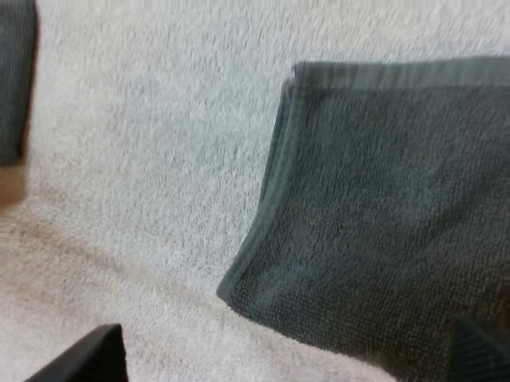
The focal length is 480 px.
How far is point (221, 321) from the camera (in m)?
0.289
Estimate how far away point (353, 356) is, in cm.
24.8
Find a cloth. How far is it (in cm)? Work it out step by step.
Pixel: (376, 242)
Endpoints: (344, 353), (437, 62)
Apparent size = √((437 − 344)² + (353 − 62)²) = 305 px
True size ≈ 15.2 cm
Depth = focal length × true size / apparent size = 480 × 15.2 / 305 = 23.9 cm
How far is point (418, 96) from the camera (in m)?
0.241
